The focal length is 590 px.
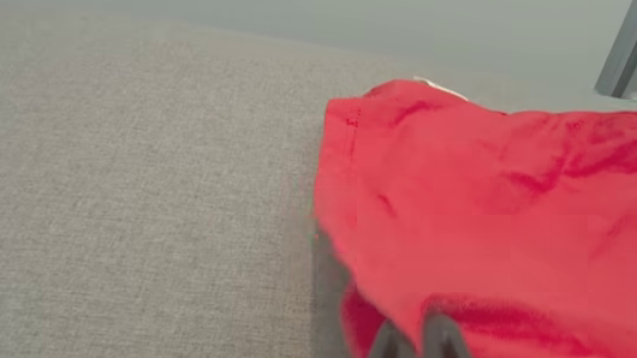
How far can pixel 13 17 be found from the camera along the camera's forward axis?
0.48 meters

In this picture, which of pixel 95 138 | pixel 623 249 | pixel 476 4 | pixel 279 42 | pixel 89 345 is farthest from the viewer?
pixel 476 4

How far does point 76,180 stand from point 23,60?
14.1cm

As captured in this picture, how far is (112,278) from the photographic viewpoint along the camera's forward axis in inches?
10.23

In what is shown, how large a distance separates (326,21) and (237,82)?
384mm

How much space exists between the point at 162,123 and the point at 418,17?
470 millimetres

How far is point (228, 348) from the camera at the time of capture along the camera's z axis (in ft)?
0.77

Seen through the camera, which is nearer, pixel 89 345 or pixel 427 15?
pixel 89 345

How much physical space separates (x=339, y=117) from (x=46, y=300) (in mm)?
165

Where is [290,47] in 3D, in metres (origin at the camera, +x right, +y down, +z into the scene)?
(-0.018, -0.094, 0.468)

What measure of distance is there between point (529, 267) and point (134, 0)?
25.60 inches

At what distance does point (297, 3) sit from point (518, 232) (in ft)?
1.78

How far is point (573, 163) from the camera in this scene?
0.33 meters

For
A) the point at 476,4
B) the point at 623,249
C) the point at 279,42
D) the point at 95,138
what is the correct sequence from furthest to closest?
the point at 476,4 > the point at 279,42 > the point at 95,138 > the point at 623,249

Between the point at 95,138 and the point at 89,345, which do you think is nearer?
the point at 89,345

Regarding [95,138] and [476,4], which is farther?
[476,4]

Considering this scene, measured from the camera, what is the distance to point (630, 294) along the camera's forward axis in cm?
24.5

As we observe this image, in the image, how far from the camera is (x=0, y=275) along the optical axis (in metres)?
0.26

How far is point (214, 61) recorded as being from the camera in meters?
0.43

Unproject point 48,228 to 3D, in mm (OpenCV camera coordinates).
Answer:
(-116, 23, 282)

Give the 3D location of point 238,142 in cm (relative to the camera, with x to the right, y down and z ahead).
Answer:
(-4.2, -1.8, 34.4)

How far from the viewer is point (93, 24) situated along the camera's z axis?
473 mm

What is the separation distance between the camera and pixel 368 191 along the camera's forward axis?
11.00 inches
